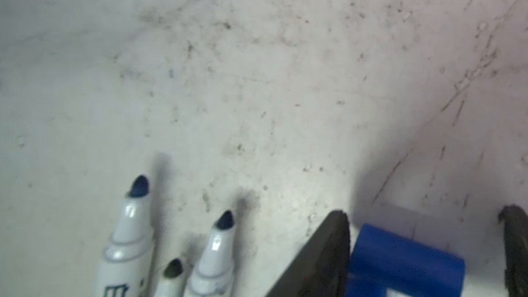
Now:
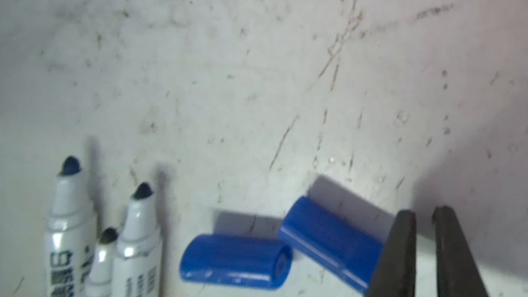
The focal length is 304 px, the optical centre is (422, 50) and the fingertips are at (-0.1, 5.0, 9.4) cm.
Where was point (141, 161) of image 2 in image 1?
[218, 185]
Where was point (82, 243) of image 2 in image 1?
[139, 276]
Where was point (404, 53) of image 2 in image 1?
out of view
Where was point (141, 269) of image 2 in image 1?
out of view
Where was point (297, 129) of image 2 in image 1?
[410, 163]
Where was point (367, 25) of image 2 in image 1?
[500, 64]
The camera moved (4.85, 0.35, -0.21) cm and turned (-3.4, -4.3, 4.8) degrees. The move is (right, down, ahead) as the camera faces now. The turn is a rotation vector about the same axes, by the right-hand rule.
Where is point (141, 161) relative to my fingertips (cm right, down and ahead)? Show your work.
In image 1: (218, 185)
Lens distortion: small
Without the rotation = (218, 185) rotated by (3.4, 4.3, -4.8) degrees = (264, 173)
Disparity in x = 264 - 141 = 123 px
Pixels from centre = 264 - 422 = -158 px
Depth = (focal length × move right - pixels from centre × move ahead) / disparity = (304 × 4.85 - (-158) × (-0.21)) / 123 = (1474.4 - 33.18) / 123 = 1441.22 / 123 = 11.7 cm
Right of the camera ≈ -10.9 cm
Down from the camera ≈ 4.0 cm
From the fingertips = (right, down, depth) - fingertips = (-10.9, 4.0, 11.7) - (-0.1, 5.0, 9.4) = (-10.8, -1.0, 2.3) cm
Would the fingertips close on that exact spot? no
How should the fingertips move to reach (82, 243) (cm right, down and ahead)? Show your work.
In image 1: (139, 276)
Lens distortion: small
Without the rotation = (139, 276) rotated by (3.4, 4.3, -4.8) degrees = (206, 256)
Disparity in x = 206 - 82 = 124 px
Pixels from centre = 206 - 422 = -216 px
Depth = (focal length × move right - pixels from centre × move ahead) / disparity = (304 × 4.85 - (-216) × (-0.21)) / 124 = (1474.4 - 45.36) / 124 = 1429.04 / 124 = 11.5 cm
Right of the camera ≈ -12.9 cm
Down from the camera ≈ 6.9 cm
From the fingertips = (right, down, depth) - fingertips = (-12.9, 6.9, 11.5) - (-0.1, 5.0, 9.4) = (-12.8, 1.9, 2.1) cm
Would the fingertips close on that exact spot? no
